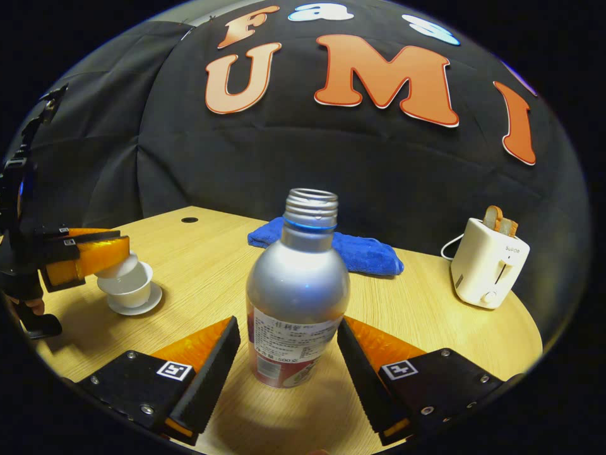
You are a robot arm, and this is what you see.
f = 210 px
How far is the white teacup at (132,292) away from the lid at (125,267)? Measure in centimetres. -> approximately 3.6 centimetres
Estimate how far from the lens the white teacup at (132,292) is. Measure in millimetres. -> approximately 163 millimetres
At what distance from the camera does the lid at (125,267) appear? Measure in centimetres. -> approximately 15.8 centimetres
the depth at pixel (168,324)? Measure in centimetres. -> approximately 17.4 centimetres
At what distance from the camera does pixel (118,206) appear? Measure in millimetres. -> approximately 546 millimetres
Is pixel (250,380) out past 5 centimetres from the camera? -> yes
